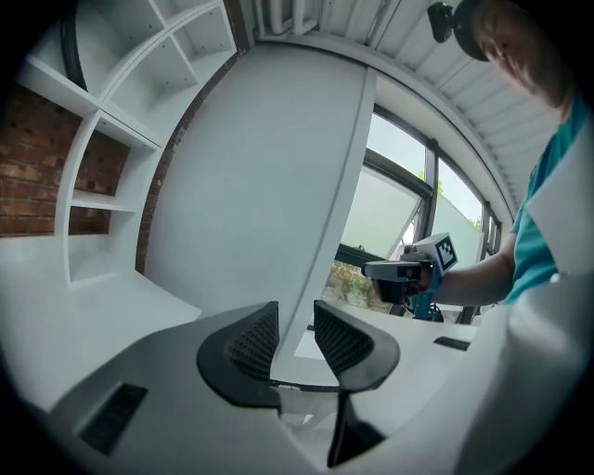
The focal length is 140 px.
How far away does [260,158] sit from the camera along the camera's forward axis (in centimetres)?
68.0

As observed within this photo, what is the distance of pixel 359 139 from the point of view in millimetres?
695

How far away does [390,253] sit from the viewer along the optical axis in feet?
4.554

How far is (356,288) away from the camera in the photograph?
1093 mm

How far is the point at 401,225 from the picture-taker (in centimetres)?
124.5

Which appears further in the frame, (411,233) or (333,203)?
(411,233)

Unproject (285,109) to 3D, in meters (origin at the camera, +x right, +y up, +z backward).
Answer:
(-0.066, 0.759, -0.674)

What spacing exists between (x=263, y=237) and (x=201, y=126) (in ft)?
2.696

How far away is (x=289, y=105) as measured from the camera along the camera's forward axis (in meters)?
0.673

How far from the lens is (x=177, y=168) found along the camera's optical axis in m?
0.655

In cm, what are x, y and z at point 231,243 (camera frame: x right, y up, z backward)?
(-33.7, -4.1, -69.0)

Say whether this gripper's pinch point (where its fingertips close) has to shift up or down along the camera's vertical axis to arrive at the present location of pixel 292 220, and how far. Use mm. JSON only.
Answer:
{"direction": "up", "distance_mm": 131}

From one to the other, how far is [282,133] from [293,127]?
0.245ft

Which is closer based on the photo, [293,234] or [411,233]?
[293,234]

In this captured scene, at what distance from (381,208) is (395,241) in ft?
1.455

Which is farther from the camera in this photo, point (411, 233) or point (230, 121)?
point (411, 233)

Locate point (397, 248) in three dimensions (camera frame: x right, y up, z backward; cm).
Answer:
(109.9, -13.5, -132.4)

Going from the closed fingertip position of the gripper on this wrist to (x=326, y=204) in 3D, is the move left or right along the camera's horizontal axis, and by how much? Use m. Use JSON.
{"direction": "right", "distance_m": 0.146}

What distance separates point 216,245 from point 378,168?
1310mm

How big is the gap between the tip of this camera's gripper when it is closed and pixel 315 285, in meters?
0.631

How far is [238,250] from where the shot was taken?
69.3 centimetres

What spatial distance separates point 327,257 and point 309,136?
67.1cm

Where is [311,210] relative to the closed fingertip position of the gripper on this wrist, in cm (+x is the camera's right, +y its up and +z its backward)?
(6.8, 18.4, -59.0)

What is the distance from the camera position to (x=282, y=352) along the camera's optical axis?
2.302 feet

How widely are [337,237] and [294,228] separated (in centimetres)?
22.2
